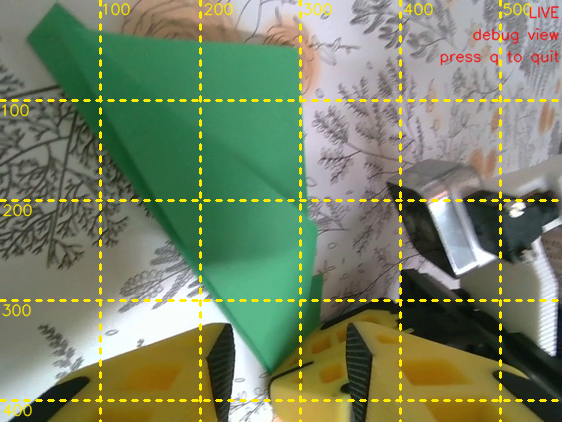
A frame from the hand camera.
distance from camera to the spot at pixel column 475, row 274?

Somewhere near 15.4cm.

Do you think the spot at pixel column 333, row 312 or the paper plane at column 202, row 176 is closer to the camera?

The closer one is the paper plane at column 202, row 176.

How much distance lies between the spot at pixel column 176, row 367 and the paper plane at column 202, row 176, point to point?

It's about 5.8cm.

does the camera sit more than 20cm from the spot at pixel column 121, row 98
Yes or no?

no

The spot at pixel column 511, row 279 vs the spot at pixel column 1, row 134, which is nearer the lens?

That would be the spot at pixel column 1, row 134.

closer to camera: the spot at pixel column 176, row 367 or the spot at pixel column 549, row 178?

The nearer one is the spot at pixel column 176, row 367.

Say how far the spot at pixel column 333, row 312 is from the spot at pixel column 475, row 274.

Approximately 7.1cm.

